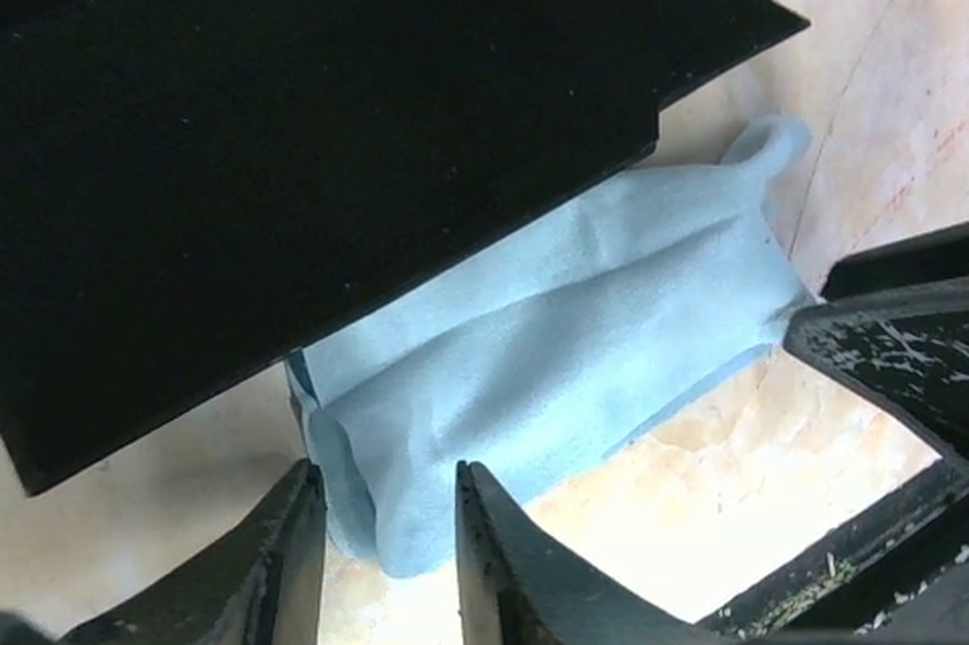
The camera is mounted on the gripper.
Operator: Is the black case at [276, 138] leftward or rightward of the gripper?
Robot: left
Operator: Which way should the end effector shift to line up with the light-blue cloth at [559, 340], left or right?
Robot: right
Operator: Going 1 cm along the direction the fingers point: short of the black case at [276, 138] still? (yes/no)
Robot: yes
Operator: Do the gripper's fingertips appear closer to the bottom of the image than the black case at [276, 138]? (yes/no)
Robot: yes
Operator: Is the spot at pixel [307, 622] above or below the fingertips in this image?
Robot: below
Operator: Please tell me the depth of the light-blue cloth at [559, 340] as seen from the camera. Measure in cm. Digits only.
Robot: 16.2
